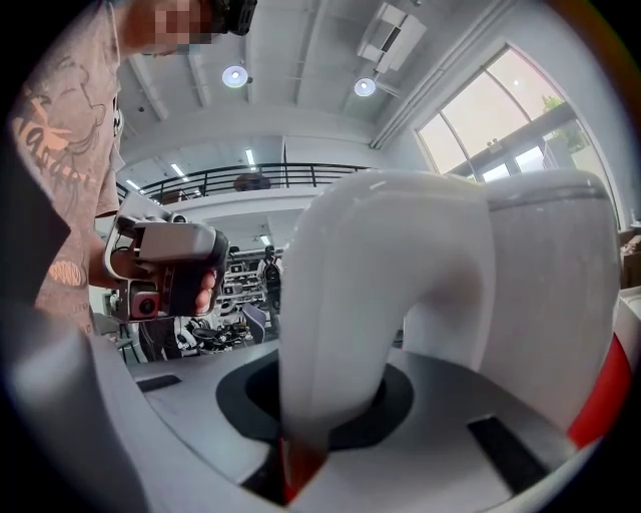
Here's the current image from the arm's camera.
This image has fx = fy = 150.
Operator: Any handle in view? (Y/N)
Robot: Y.
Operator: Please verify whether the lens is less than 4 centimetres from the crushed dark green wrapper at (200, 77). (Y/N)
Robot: Not visible.
